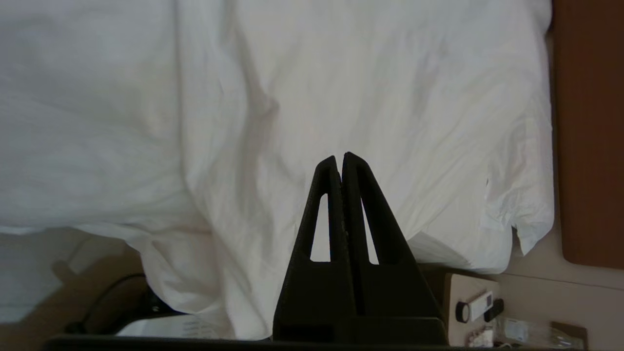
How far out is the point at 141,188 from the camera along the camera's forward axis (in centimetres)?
31.0

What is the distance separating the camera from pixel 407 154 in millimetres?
378

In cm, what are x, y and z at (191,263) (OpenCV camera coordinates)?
(-17.3, 12.1, 45.5)

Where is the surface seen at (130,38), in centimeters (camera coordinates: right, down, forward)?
(-13.3, -10.4, 23.2)

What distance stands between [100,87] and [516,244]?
1.278m

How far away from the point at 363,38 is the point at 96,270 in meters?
0.730

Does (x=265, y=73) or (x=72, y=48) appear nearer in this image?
(x=72, y=48)

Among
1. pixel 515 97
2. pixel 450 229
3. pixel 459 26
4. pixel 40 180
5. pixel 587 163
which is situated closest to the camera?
pixel 40 180

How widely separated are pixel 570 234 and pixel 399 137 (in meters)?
1.032

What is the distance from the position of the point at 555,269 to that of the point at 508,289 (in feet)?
0.546

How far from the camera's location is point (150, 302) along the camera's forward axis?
0.607 metres

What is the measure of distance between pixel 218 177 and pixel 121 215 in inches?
4.51

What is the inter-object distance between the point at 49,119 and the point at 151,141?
0.233ft

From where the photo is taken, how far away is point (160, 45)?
246mm

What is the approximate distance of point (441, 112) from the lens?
384mm

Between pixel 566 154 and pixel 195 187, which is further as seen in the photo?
pixel 566 154

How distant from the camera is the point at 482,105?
44.1 cm

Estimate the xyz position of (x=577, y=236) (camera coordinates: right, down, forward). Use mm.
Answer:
(867, 183, 1020)

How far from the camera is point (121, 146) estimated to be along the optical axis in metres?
0.274

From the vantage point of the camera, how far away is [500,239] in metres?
0.935

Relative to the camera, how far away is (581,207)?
1020 millimetres

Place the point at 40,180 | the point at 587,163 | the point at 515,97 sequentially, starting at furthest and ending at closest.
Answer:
the point at 587,163
the point at 515,97
the point at 40,180

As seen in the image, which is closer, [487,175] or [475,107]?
[475,107]
